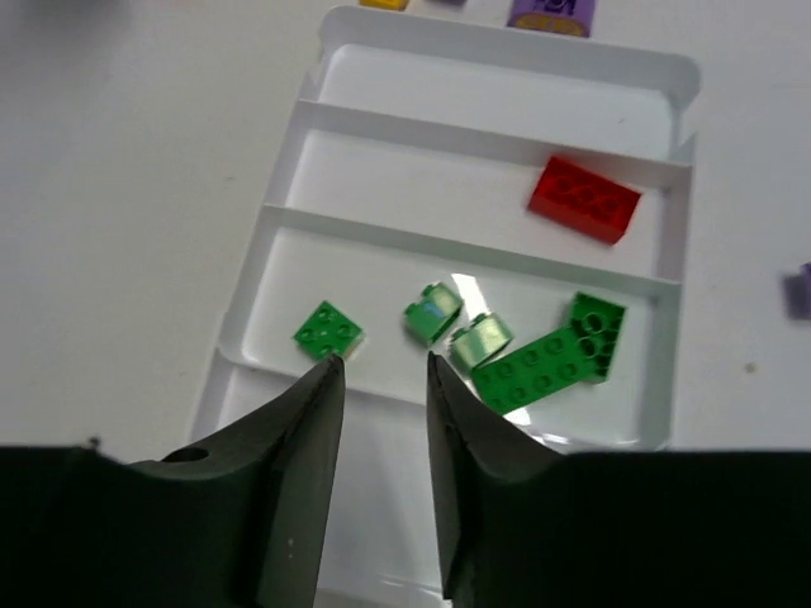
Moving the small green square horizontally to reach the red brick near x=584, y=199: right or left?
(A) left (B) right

B

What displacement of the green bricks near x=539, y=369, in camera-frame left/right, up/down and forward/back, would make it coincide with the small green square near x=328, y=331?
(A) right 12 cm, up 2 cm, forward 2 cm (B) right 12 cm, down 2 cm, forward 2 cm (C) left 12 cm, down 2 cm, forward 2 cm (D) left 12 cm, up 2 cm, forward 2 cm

D

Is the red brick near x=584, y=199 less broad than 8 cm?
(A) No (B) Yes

B

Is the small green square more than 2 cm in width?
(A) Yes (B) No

A

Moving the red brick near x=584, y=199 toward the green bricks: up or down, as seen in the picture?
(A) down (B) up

A

